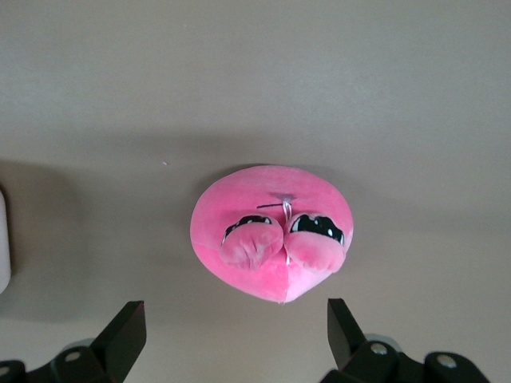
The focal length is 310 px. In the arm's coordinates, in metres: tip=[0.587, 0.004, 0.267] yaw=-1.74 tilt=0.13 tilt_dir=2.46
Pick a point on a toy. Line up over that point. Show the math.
Toy: at (272, 227)
Going straight down, the gripper lands at: (248, 249)
Offset right in the image ≈ 0.019 m
Offset up in the image ≈ 0.012 m
Image right, in the arm's axes = (cos(yaw), sin(yaw)) = (cos(-1.74), sin(-1.74)) = (-0.168, -0.986)
Image up, in the arm's axes = (-sin(yaw), cos(yaw)) = (0.986, -0.168)
Move = offset right × image right + offset up × image up = 0.019 × (-0.168, -0.986) + 0.012 × (0.986, -0.168) = (0.009, -0.021) m
Target = tip + move = (0.587, 0.004) + (0.009, -0.021) = (0.596, -0.017) m
Length of the move = √(0.009² + (-0.021)²) = 0.023 m
Lined up to begin with (within 0.02 m)? 0.023 ≥ 0.02, so no
